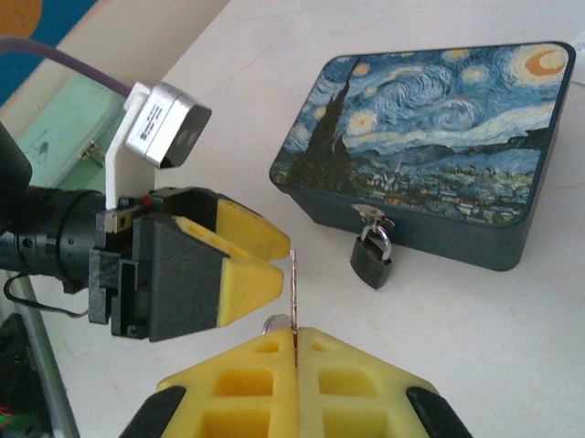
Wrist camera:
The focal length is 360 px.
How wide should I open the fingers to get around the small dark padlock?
29 millimetres
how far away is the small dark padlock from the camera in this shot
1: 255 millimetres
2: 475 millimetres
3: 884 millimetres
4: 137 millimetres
1
